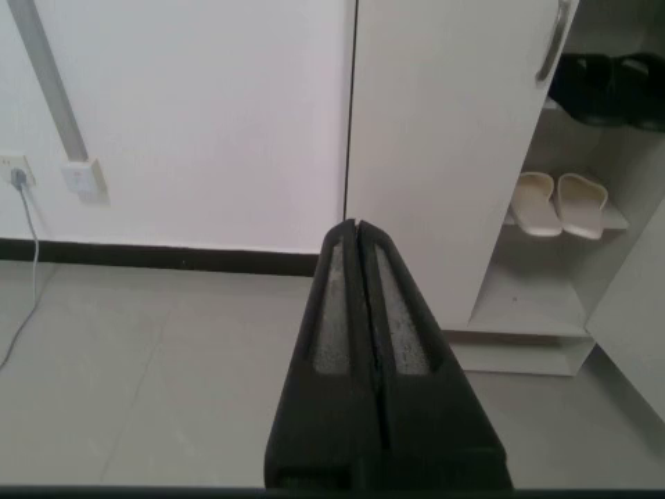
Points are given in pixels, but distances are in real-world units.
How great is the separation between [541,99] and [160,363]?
0.836 meters

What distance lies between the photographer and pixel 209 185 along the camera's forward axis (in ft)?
3.225

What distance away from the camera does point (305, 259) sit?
43.20 inches

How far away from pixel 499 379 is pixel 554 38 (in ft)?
2.203

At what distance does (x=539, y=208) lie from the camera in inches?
30.40

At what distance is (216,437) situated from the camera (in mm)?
818

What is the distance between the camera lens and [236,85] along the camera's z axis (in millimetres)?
841

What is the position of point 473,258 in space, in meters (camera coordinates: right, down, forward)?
(0.228, 0.015, 0.739)

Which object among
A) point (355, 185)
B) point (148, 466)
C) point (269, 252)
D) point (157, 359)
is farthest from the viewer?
point (269, 252)

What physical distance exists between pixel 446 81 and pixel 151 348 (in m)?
0.787

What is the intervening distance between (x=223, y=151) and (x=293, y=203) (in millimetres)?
185

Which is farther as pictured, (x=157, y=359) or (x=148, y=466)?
(x=157, y=359)

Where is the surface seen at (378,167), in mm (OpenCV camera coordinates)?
(63, -113, 626)

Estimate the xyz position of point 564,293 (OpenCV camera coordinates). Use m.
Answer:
(0.474, 0.089, 0.930)

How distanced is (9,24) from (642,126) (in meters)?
1.018

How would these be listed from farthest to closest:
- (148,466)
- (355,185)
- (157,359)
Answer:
(157,359)
(148,466)
(355,185)

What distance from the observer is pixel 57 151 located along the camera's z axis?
94.0 centimetres

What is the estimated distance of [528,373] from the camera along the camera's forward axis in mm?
945

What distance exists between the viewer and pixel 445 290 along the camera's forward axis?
0.787 metres

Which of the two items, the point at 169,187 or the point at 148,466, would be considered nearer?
the point at 148,466

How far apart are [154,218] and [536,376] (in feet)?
3.005

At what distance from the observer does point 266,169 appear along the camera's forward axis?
95.3 centimetres

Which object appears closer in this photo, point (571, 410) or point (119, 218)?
point (571, 410)
